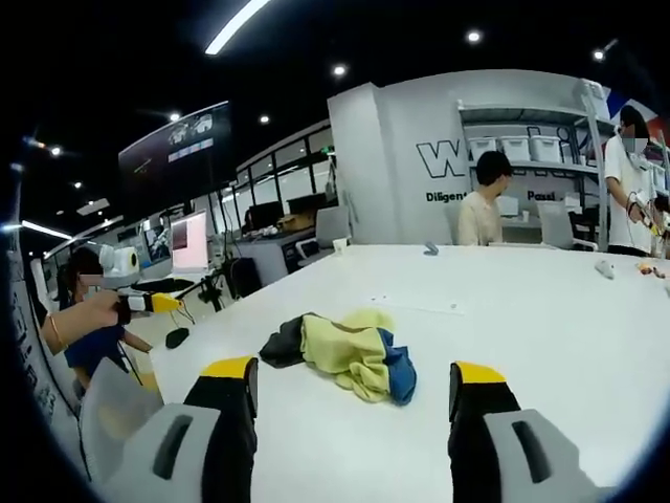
Q: Say the depth of pixel (494, 353). A rough figure will do.
A: Roughly 32 cm.
Q: what depth is pixel (319, 227) at
A rough figure will do.
A: It's about 259 cm away.
Q: Please estimate how far pixel (257, 235) lies from pixel (319, 227). A rough figure will do.
A: It comes to 87 cm.
Q: Compare pixel (257, 235) with pixel (391, 345): which one is closer to the camera?
A: Pixel (391, 345), by the look of it.
Q: Taking depth into account, what's the distance between pixel (276, 261) and pixel (316, 266)? A rough figure will do.
A: About 151 cm.
Q: Along the viewing direction, how far away is pixel (351, 181)? A rough figure will do.
A: 277 cm, roughly.
Q: am i right that pixel (276, 261) is further from camera than pixel (316, 266)
Answer yes or no.
A: yes
